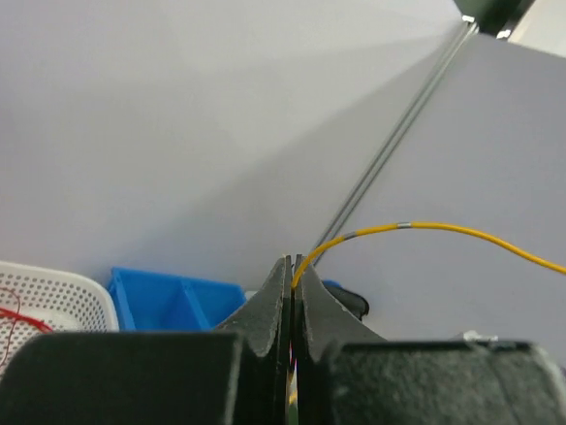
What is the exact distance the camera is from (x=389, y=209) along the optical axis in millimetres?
985

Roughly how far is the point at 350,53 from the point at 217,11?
0.305 meters

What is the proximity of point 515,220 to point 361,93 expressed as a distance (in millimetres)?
434

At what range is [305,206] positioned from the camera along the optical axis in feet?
3.204

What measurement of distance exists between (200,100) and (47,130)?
241 millimetres

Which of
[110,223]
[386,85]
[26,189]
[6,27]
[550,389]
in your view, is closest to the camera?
[550,389]

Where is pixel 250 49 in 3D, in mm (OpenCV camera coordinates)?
(-57, -288, 679)

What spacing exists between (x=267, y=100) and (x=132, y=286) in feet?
1.503

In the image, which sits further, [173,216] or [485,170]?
[485,170]

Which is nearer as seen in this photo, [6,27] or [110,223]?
[6,27]

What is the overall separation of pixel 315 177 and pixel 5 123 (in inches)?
24.15

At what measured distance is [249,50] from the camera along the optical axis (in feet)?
2.231

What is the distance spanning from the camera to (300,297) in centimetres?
10.2

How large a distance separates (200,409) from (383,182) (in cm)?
102.5

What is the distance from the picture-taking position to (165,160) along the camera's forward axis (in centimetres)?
70.5

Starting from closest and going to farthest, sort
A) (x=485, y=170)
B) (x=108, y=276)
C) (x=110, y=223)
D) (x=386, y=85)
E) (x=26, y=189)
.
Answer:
(x=26, y=189) → (x=110, y=223) → (x=108, y=276) → (x=485, y=170) → (x=386, y=85)

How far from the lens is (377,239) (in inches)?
39.02

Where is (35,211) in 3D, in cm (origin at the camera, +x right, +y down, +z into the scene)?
(-40.6, -0.2, 63.3)

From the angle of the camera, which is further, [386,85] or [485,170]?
[386,85]

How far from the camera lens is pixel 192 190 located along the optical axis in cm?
77.3

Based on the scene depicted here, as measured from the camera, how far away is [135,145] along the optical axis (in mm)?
663

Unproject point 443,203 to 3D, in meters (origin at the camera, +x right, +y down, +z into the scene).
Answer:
(0.382, -0.022, 0.888)

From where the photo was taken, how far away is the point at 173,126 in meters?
0.680
